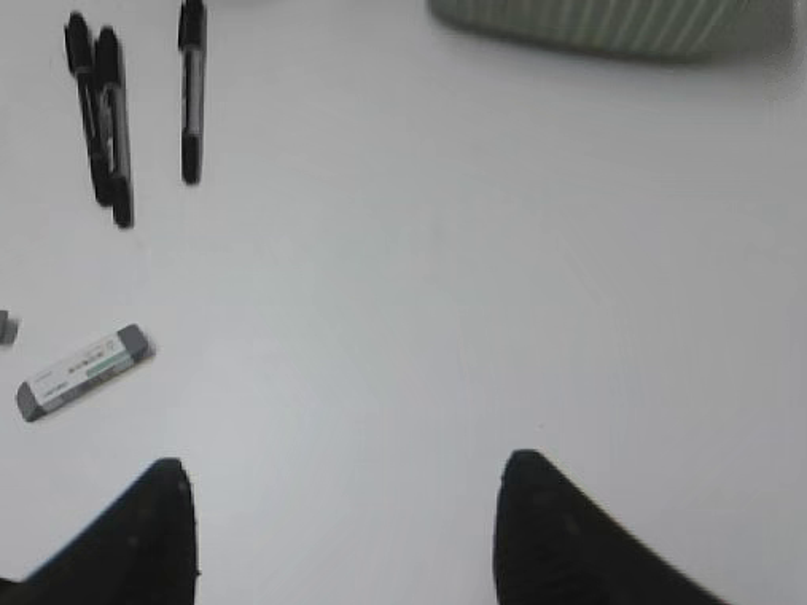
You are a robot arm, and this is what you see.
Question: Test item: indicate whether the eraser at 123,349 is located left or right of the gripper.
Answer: Left.

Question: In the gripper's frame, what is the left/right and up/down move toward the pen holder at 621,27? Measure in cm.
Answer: Right: 14.8 cm; up: 5.8 cm.

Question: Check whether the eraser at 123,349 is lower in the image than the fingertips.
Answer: No.

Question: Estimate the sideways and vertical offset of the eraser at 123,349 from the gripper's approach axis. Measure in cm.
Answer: Left: 9.8 cm; down: 7.0 cm.

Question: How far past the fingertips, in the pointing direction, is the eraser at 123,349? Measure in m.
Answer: 0.222 m.

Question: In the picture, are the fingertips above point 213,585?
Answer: Yes.

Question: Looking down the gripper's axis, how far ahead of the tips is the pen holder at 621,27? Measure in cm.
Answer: 34.1 cm.

